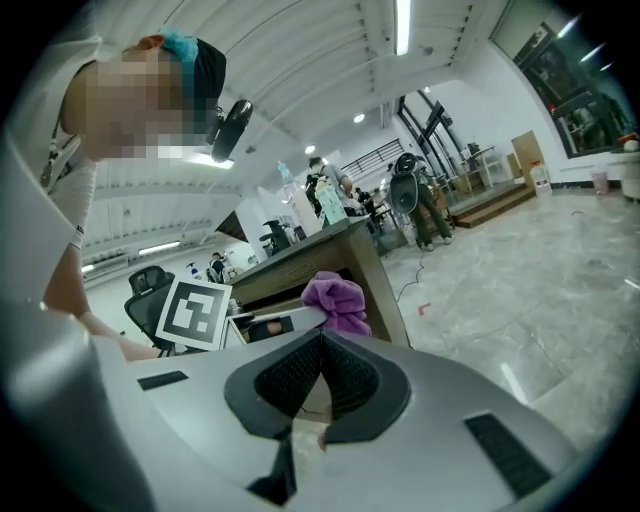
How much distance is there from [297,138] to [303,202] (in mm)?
3122

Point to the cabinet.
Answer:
(331, 270)

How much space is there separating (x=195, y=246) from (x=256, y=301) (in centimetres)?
520.5

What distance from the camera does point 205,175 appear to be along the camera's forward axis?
2.250 meters

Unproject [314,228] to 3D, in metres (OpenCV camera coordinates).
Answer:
(-0.017, -0.062, 0.329)

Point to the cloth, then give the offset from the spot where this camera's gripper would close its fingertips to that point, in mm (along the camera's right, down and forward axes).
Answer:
[337,295], offset (26, -5, 78)

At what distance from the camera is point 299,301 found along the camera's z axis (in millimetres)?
271

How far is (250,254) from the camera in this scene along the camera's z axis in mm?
4244

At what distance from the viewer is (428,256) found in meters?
1.636

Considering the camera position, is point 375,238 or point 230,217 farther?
point 230,217

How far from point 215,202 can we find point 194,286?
4.288 m

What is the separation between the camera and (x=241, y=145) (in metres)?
2.075

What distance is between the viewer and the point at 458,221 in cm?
190.5

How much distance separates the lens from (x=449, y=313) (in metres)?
0.748

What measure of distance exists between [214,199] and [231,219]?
888mm

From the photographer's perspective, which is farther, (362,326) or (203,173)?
(203,173)

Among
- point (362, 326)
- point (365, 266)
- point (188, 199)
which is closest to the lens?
point (362, 326)

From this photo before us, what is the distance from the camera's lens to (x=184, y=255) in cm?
351.5

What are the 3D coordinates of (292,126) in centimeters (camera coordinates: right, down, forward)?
(-53.3, -232.6, 219.8)
